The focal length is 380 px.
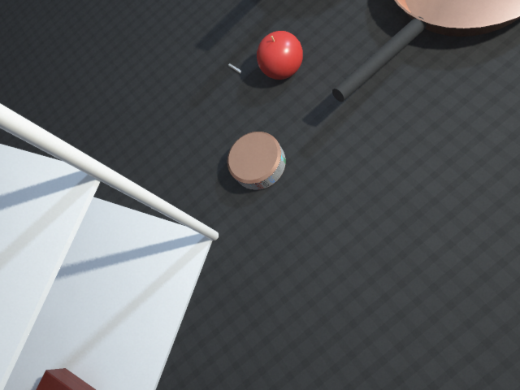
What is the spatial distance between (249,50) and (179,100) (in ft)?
0.500

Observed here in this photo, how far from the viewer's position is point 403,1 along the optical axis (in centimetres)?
60.3

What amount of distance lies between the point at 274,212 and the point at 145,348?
270mm

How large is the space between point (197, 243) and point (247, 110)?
0.234 metres

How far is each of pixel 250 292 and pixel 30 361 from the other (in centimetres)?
37.8

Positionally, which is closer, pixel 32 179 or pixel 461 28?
pixel 32 179

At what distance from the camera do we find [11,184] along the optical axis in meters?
0.389

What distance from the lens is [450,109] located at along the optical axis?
535 mm

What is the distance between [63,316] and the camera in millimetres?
615

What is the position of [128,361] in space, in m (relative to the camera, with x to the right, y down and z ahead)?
(-0.189, 0.240, 0.555)

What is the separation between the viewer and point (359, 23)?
0.631 m

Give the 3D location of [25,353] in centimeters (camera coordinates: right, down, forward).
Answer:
(-37.5, 25.3, 61.5)

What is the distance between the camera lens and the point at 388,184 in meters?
0.528

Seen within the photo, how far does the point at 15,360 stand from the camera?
1.058ft

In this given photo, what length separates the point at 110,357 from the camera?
0.566 meters

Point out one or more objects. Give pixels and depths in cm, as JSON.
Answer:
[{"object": "can", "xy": [256, 160], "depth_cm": 56.5}]

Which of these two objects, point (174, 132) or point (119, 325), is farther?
point (174, 132)

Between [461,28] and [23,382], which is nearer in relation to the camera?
[461,28]
